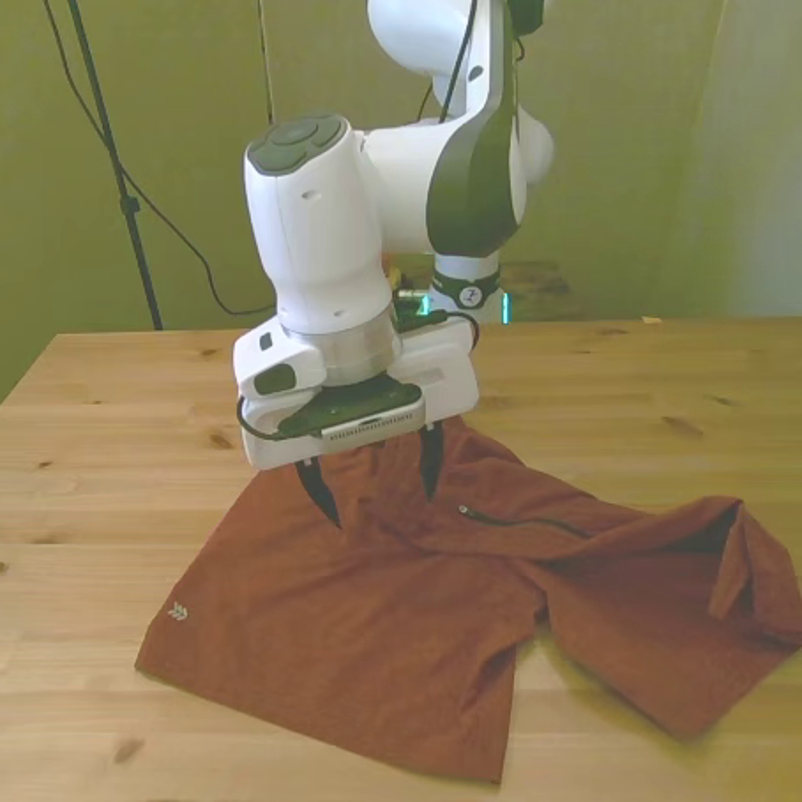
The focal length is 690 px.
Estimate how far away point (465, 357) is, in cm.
55.5
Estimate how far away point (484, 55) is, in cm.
54.5
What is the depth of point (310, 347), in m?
0.50
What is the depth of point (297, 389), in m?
0.53
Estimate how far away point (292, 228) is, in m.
0.45
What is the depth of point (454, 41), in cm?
58.2
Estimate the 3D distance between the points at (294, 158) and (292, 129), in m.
0.04
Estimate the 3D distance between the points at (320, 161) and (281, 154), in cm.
2.6
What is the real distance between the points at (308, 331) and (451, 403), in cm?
14.9
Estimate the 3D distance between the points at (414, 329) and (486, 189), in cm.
12.4
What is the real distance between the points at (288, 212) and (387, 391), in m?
0.18
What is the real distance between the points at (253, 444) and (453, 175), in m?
0.26
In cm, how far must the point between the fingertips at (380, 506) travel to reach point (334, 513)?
4.7
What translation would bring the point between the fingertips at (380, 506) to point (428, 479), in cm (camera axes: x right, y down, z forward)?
4.3, -2.8, -2.1
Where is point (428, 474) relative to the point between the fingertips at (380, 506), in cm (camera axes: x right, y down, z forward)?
4.3, -3.3, -2.4
